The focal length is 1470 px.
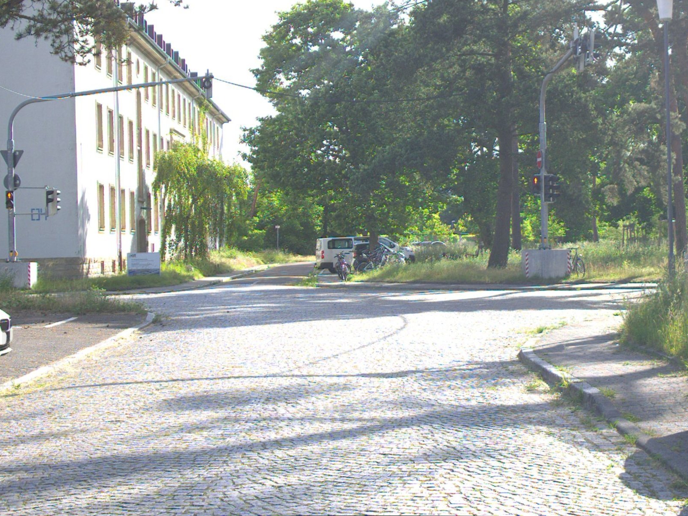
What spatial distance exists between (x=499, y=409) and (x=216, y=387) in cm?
366

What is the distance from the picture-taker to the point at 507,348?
21.7 metres

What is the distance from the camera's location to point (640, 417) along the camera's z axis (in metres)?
12.6

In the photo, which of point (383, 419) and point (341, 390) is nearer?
point (383, 419)

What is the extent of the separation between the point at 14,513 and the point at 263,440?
3.13 meters

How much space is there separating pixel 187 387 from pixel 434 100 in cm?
3918

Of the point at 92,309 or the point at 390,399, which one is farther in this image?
the point at 92,309

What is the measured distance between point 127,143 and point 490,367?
51332 millimetres

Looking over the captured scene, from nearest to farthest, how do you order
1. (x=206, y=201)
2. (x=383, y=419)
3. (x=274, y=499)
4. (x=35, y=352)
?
(x=274, y=499)
(x=383, y=419)
(x=35, y=352)
(x=206, y=201)

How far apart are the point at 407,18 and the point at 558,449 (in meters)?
45.3

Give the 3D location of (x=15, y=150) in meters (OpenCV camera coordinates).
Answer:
(-13.08, -4.24, 58.82)

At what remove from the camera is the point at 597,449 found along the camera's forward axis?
36.5 ft

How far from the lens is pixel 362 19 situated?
2661 inches

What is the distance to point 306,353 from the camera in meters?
20.1

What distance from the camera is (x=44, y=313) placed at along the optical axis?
1199 inches

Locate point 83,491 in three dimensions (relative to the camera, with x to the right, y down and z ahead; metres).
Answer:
(-1.62, 1.44, 9.19)

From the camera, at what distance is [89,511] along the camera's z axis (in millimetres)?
8638

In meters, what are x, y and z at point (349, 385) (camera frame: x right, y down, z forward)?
(0.06, 1.35, 15.72)

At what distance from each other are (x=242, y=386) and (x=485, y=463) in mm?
5977

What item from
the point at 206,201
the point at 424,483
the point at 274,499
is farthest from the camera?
the point at 206,201

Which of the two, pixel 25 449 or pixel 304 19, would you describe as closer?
pixel 25 449

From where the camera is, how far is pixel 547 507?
8.65 meters

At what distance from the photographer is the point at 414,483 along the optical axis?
9.29 meters
